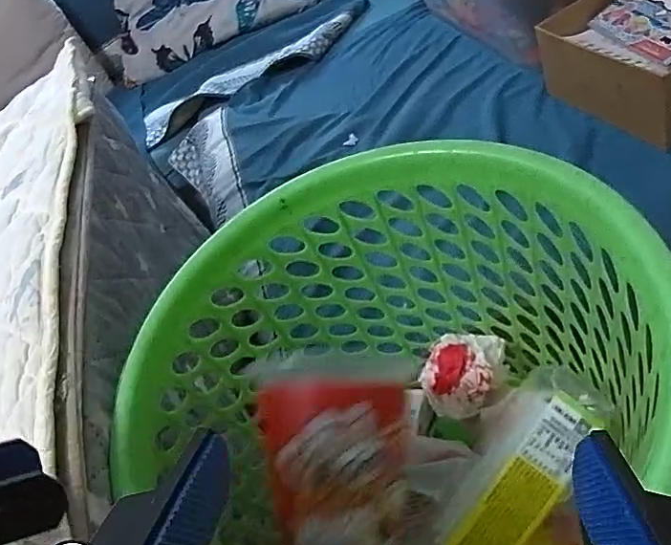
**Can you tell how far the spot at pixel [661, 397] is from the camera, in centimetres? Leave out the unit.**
19.3

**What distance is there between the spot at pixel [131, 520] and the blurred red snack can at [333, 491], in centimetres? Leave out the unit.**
18.3

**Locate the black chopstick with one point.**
can't see any black chopstick

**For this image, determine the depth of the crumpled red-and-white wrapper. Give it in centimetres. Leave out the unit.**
30.0

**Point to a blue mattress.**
[455, 91]

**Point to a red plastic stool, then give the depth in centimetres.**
not in this picture

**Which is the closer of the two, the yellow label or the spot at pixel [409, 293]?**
yellow label

